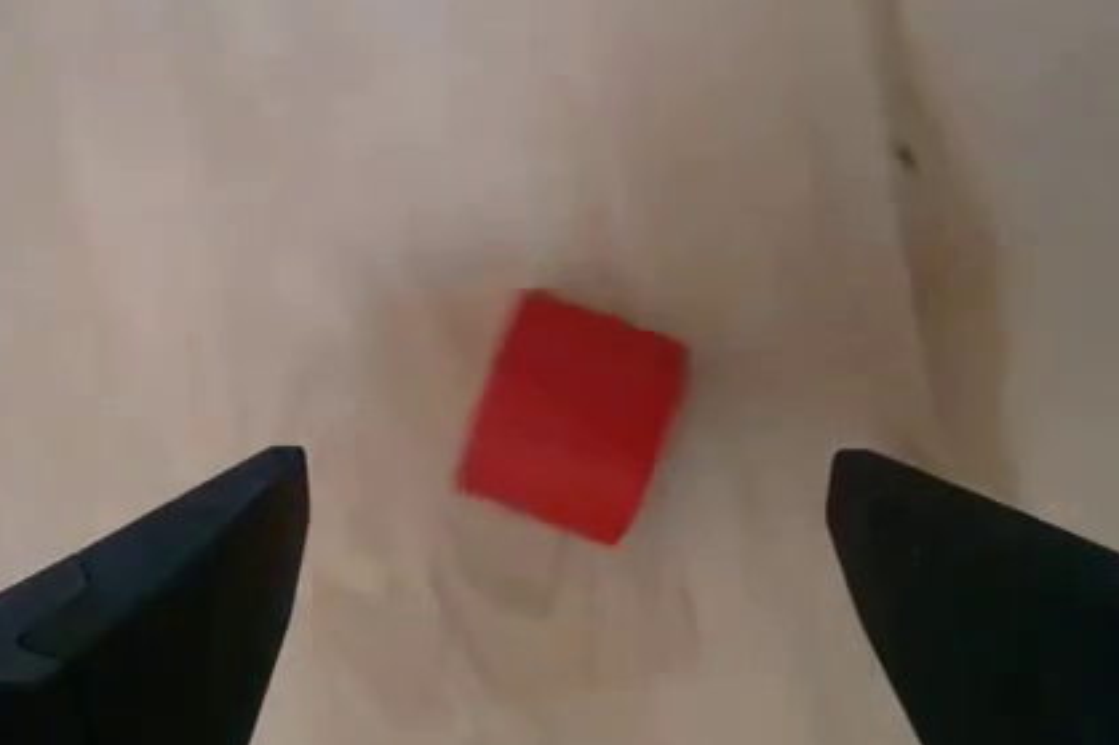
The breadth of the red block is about 0.030m.
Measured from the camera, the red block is 0.140m away.
